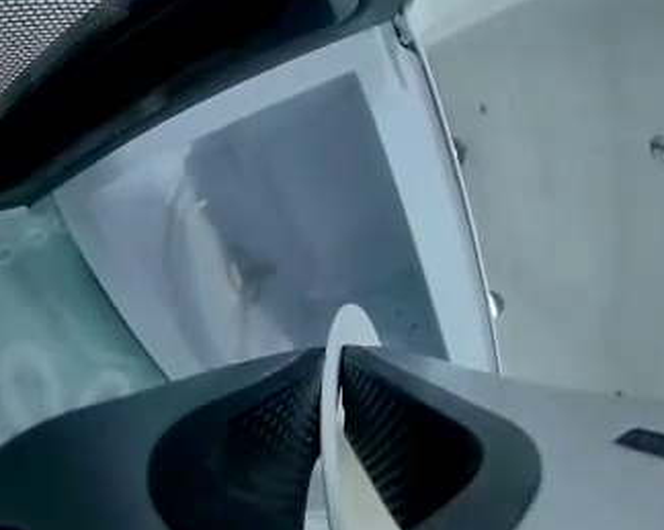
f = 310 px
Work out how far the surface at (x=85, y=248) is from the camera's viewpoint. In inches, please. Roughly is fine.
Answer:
about 7 inches
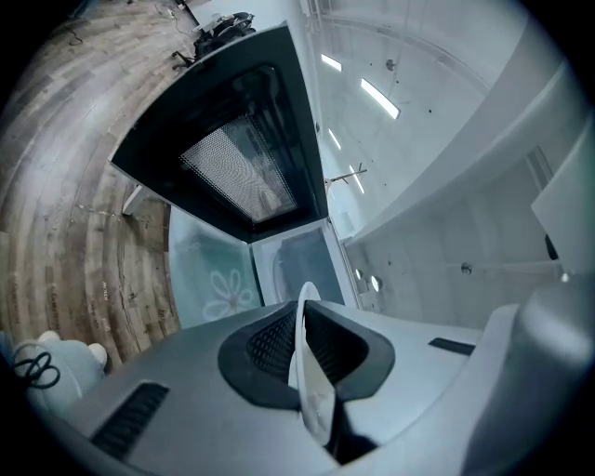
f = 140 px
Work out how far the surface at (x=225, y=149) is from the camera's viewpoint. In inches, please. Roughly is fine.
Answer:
about 6 inches
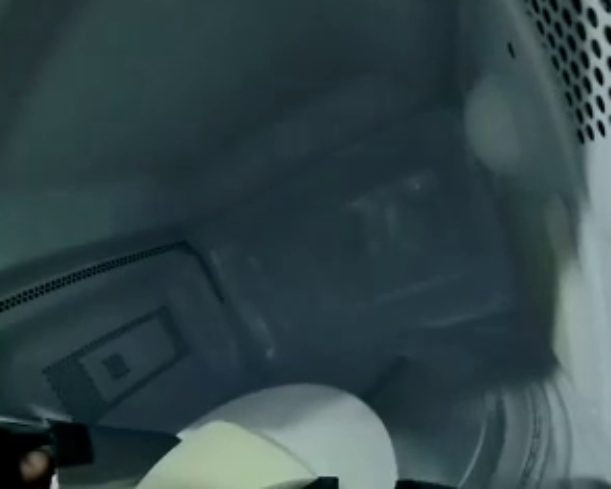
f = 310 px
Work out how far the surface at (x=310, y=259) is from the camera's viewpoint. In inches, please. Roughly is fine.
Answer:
about 12 inches
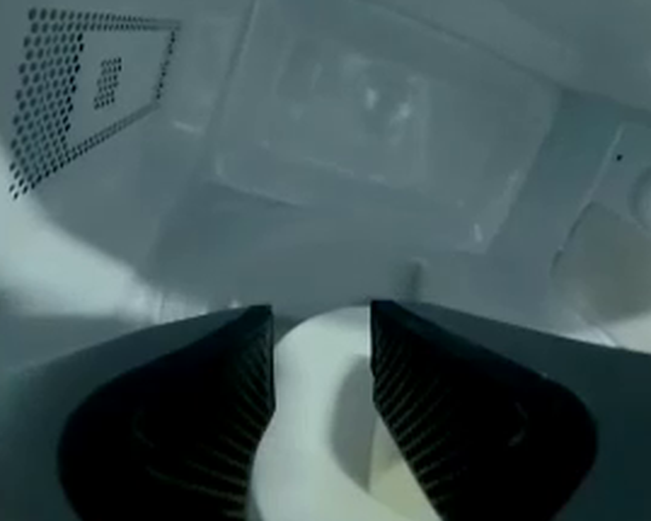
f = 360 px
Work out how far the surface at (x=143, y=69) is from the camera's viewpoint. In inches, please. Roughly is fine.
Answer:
about 6 inches
